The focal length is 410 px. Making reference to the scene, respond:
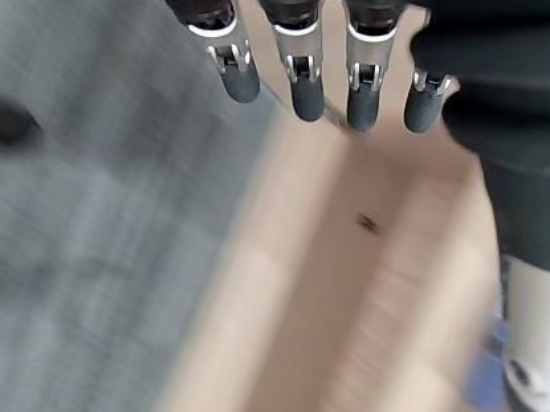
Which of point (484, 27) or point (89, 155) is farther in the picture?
point (89, 155)

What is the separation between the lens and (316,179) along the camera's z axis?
0.648 m

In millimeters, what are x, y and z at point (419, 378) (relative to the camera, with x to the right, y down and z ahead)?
(121, 146, 332)

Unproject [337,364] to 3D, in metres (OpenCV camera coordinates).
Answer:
(0.114, 0.293, 0.744)

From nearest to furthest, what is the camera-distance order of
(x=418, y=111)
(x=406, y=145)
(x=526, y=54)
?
(x=526, y=54) < (x=418, y=111) < (x=406, y=145)

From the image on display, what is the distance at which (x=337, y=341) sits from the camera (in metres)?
0.732

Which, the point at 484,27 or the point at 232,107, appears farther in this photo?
the point at 232,107

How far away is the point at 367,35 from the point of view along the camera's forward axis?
0.120m

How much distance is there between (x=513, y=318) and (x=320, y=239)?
0.611 metres

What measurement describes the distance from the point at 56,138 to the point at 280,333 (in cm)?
41.4

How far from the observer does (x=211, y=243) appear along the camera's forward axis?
669 millimetres

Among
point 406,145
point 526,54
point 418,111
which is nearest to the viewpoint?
point 526,54

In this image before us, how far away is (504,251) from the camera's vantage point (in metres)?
0.061

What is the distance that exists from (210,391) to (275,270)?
0.676 feet

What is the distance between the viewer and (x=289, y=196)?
0.637m

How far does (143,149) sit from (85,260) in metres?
0.168

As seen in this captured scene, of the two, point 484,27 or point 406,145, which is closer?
point 484,27

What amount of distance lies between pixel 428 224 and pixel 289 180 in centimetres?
25.4

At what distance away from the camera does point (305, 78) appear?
0.169 meters

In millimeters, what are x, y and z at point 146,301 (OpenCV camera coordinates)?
(-188, 143, 646)

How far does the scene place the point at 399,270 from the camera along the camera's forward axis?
705 mm

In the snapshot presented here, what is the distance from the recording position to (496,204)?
0.057 metres

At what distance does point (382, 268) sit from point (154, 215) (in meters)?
0.394
